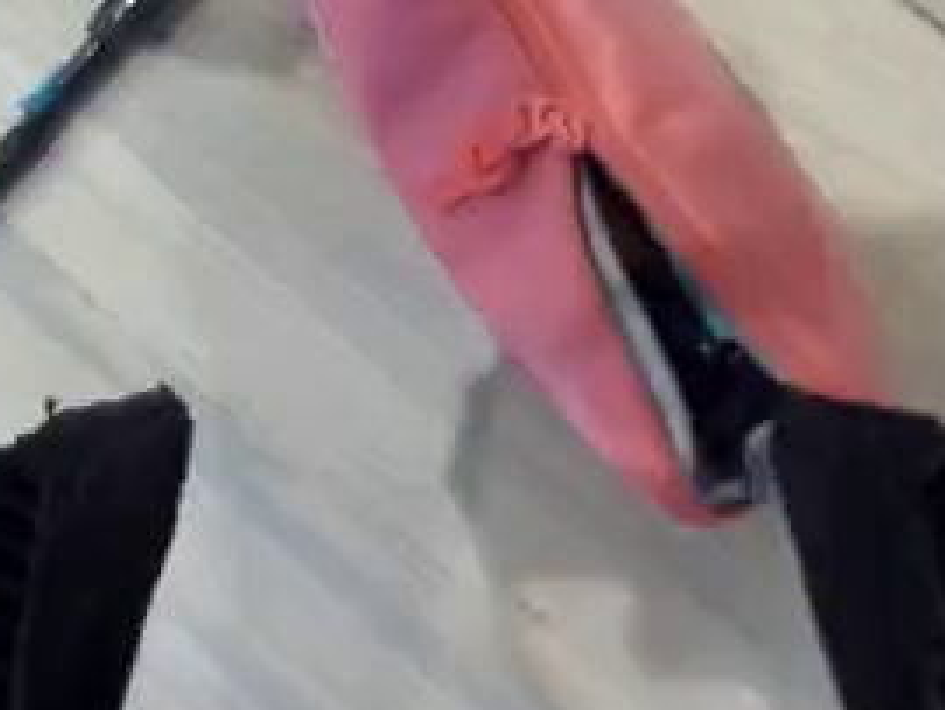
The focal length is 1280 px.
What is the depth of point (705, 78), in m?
0.314
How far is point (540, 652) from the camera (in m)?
0.401
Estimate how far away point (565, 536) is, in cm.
39.7
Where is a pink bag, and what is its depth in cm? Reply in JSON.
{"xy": [607, 190], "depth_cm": 30.2}
